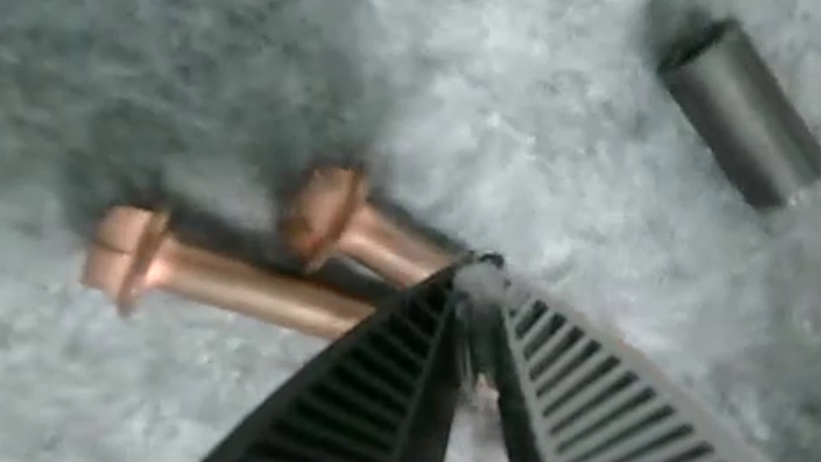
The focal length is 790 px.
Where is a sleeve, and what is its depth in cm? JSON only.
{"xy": [744, 113], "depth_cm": 14.4}
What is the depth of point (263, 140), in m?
0.137
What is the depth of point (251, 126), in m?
0.136
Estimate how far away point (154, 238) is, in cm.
12.2
